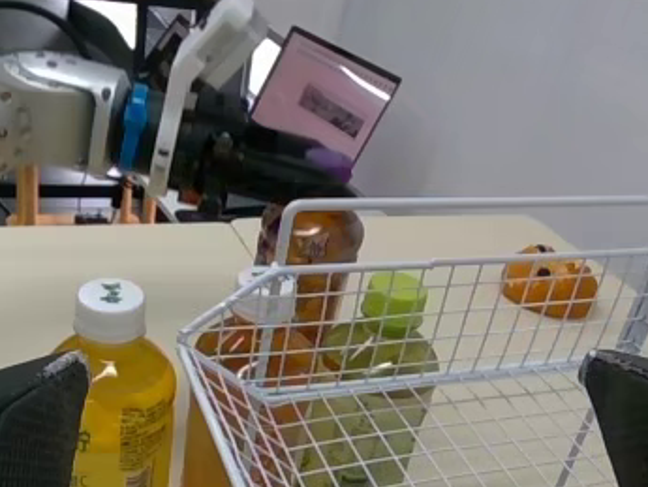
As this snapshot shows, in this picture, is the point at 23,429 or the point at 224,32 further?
the point at 224,32

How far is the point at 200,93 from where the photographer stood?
390 mm

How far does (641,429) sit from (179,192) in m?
0.338

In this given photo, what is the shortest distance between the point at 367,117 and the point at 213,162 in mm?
750

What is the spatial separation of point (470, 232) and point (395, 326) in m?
0.481

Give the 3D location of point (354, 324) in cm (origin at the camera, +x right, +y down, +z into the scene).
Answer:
(1.4, 3.8, 34.0)

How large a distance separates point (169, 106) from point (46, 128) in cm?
6.5

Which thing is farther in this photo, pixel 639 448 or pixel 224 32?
pixel 224 32

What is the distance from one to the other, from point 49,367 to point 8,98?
0.311 meters

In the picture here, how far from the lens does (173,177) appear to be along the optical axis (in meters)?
0.391

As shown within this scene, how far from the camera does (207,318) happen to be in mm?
249

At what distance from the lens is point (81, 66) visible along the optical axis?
0.388m

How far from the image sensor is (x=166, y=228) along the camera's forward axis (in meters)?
0.715

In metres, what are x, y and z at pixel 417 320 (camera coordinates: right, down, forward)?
(0.045, 0.037, 0.353)

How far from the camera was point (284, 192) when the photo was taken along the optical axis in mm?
398

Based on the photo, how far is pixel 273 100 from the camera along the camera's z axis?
50.64 inches

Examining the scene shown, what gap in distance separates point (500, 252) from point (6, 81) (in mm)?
545

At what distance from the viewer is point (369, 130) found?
3.629 feet

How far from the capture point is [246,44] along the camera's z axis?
37.1 cm

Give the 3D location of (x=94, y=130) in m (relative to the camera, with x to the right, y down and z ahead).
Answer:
(-0.120, -0.058, 0.383)
